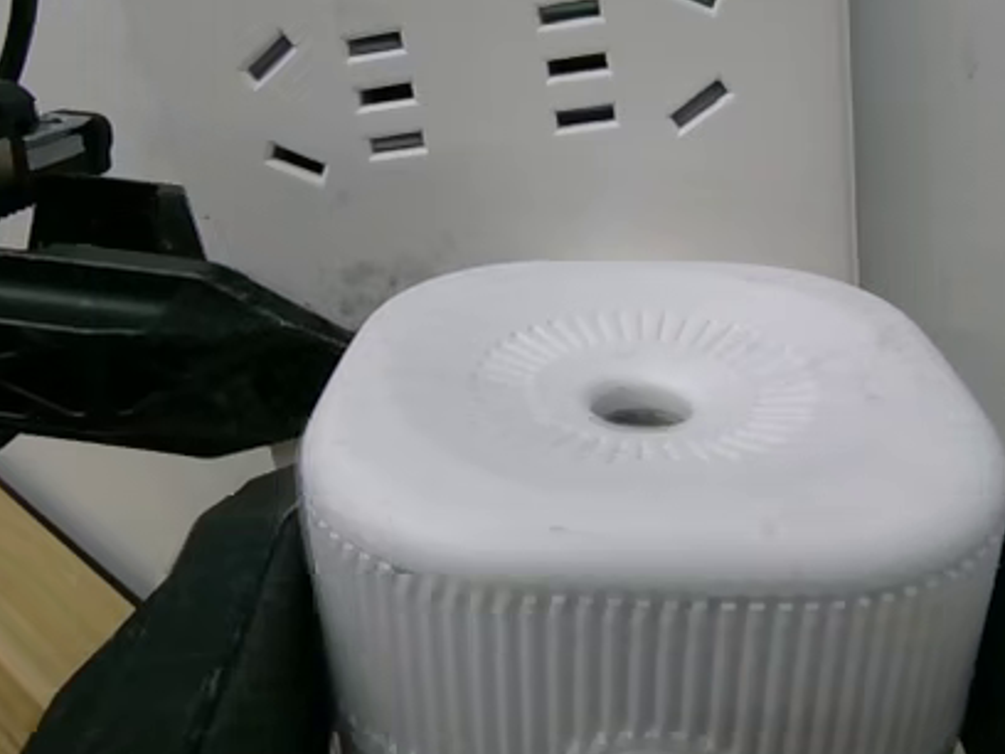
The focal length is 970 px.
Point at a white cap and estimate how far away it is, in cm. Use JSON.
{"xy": [656, 523], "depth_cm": 6.5}
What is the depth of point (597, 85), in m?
0.109
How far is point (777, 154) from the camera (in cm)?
11.1
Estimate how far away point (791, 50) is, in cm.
10.5
